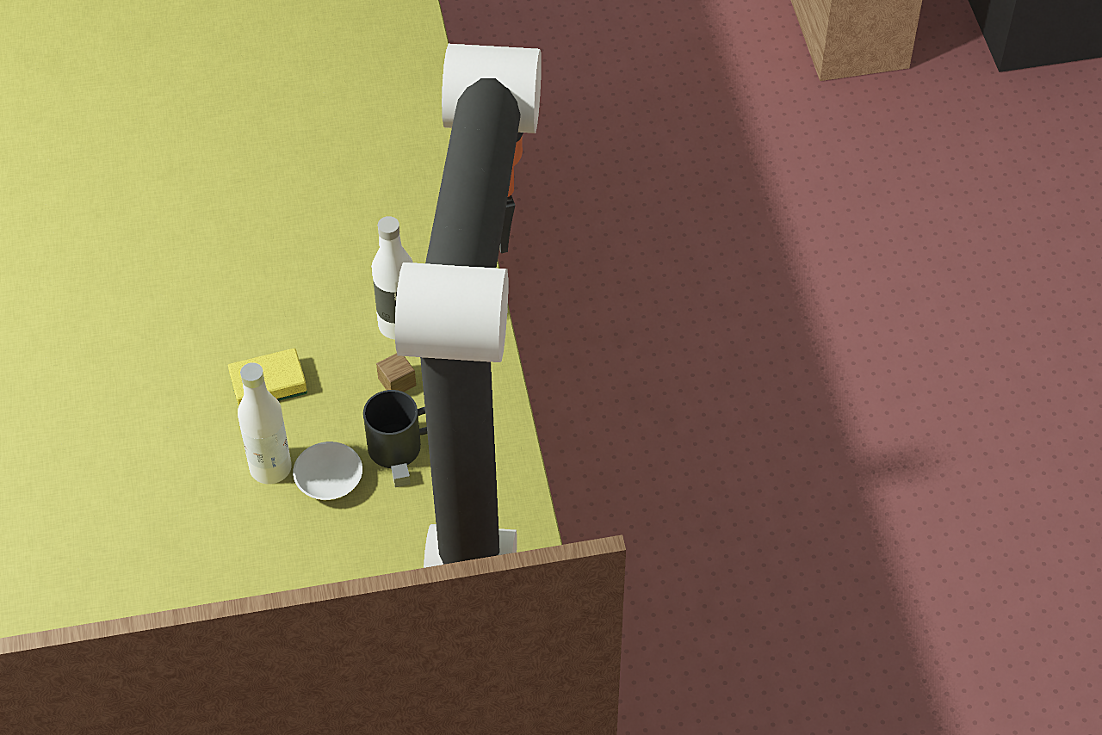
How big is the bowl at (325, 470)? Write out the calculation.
Physical span ≈ 9.6 cm
Opposite edges: (294, 470), (362, 470)
Span in pixels = 362 - 294 = 68 px
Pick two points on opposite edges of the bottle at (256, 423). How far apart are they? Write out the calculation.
Physical span ≈ 5.8 cm
Opposite edges: (240, 427), (282, 419)
Span in pixels = sqrt((282 - 240)^2 + (427 - 419)^2) = 43 px
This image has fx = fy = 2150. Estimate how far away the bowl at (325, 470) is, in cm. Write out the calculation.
Depth = focal length * physical span / span in pixels = 2150 * 9.6 / 68 = 303.5 cm
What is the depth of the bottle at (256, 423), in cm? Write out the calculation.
Depth = focal length * physical span / span in pixels = 2150 * 5.8 / 43 = 290.0 cm
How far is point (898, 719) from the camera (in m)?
3.54
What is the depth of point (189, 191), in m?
3.35
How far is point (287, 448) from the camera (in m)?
3.01
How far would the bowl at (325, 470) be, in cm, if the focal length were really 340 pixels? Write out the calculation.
Depth = focal length * physical span / span in pixels = 340 * 9.6 / 68 = 48.0 cm
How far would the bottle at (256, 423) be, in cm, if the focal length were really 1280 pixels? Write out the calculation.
Depth = focal length * physical span / span in pixels = 1280 * 5.8 / 43 = 172.7 cm
